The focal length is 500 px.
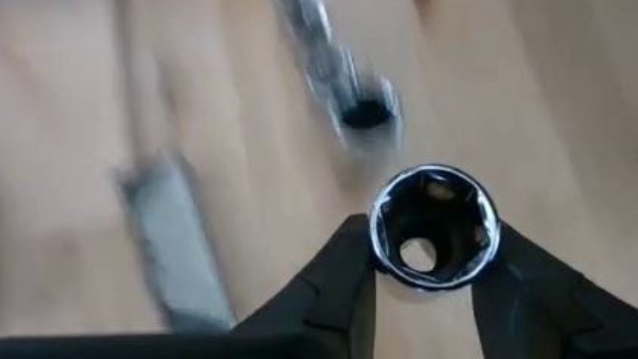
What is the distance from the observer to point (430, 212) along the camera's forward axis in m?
0.100

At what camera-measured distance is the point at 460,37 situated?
8.69 inches

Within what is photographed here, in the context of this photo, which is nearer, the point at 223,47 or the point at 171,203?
the point at 171,203

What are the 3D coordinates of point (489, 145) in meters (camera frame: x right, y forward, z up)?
(0.075, 0.207, 0.015)

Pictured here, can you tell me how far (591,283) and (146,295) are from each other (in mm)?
162

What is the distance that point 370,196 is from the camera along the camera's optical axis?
0.201 meters

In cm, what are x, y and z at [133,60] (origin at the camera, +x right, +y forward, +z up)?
(-7.8, 21.7, 5.1)

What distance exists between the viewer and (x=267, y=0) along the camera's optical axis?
225mm

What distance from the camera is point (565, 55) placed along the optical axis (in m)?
0.218

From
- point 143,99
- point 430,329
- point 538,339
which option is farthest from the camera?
point 143,99

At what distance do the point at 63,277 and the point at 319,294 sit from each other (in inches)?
6.16

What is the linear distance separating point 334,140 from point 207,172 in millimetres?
52

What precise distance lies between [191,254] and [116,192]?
4.3 centimetres

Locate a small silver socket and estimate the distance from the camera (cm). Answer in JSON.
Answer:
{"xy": [433, 230], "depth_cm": 10.5}

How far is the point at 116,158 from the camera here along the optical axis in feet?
0.674

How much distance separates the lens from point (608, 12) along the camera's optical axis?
8.85 inches

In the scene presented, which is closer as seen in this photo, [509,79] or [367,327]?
[367,327]

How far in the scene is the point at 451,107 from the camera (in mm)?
212
